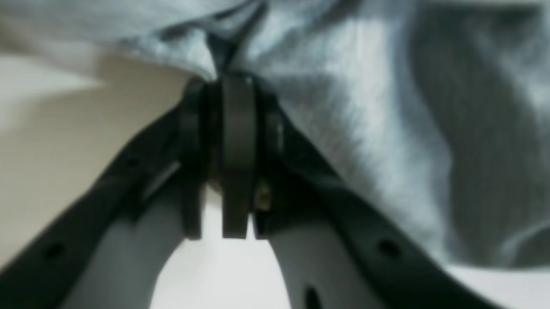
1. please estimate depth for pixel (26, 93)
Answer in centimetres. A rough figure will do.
Close to 12 centimetres.
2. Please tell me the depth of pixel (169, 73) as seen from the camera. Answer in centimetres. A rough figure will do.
I'd estimate 13 centimetres.
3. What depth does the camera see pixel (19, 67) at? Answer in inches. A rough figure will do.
I'd say 5 inches.
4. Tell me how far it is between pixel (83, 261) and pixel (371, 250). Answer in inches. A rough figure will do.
The distance is about 2 inches.
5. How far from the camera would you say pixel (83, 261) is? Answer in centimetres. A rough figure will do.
Approximately 6 centimetres.
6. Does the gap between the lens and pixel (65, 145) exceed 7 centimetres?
yes
